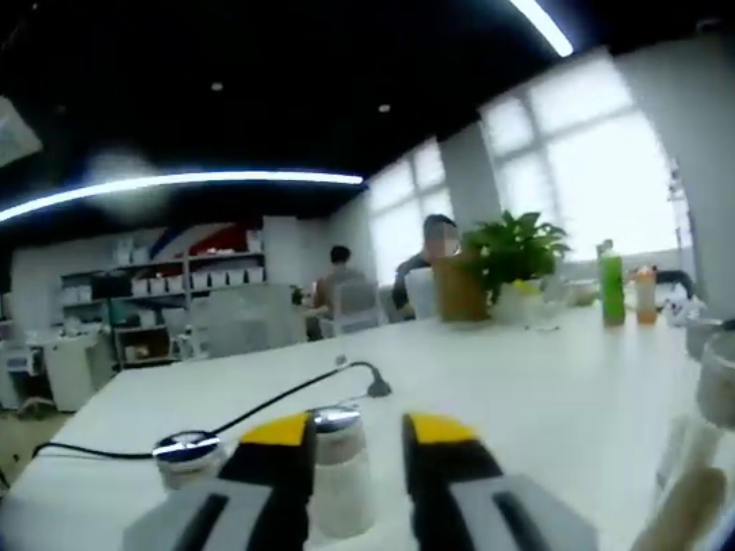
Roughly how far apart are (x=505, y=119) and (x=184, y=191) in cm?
445.2

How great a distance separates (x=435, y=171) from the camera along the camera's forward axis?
3.254 meters

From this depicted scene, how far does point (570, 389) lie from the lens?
27.8cm

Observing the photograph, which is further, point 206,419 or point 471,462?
point 206,419

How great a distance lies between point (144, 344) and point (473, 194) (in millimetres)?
5132

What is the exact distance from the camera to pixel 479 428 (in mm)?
252

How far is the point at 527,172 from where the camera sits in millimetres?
2237

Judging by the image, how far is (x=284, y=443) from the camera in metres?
0.079

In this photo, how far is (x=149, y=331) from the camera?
3.542m

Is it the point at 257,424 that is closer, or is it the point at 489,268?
the point at 257,424

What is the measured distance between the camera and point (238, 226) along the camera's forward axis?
4738 mm

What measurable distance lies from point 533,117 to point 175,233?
5.432m

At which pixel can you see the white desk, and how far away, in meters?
(516, 375), 0.377 meters

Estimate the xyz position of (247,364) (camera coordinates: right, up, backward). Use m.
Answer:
(-0.316, -0.232, -0.670)

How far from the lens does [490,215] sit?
2.664m

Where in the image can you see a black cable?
(245, 416)

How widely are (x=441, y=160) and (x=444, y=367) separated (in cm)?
314.5

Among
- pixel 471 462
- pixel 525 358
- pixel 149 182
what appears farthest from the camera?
pixel 149 182

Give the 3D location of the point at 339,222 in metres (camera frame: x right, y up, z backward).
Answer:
(-0.553, 1.038, -5.479)
